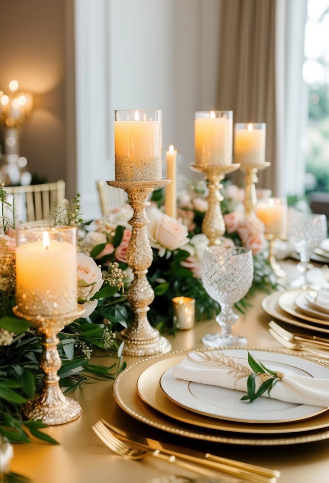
measured depth of pixel [256, 233] (inches) = 70.9
measured depth of the gold pedestal candle holder at [140, 265] (inches) = 52.6
sensor-to-pixel [193, 361] distance (inches) = 45.0
distance between the lit pillar candle at [46, 271] and the glass hurricane candle holder at [47, 308] (inches) = 1.8
estimated depth of the glass hurricane candle holder at [47, 308] (inches) = 40.4
the crystal wine goblet at [226, 288] z-depth (inches) = 52.7
